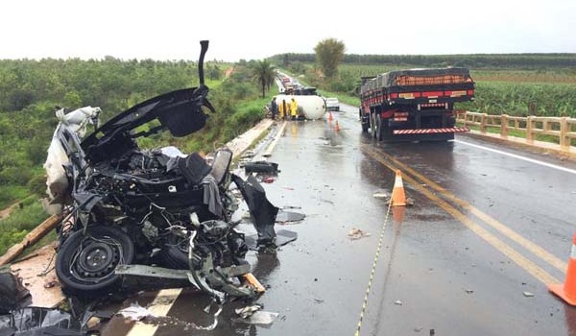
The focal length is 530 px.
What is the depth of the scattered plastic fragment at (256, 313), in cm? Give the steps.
Endpoints: (235, 313), (278, 315)
True size ≈ 37.3 cm
Size in pixels = √((278 − 235)² + (315 − 313)²) = 43 px
Distance from the camera = focal length × true size ÷ size in pixels = 530 × 37.3 ÷ 43 = 459.7 cm
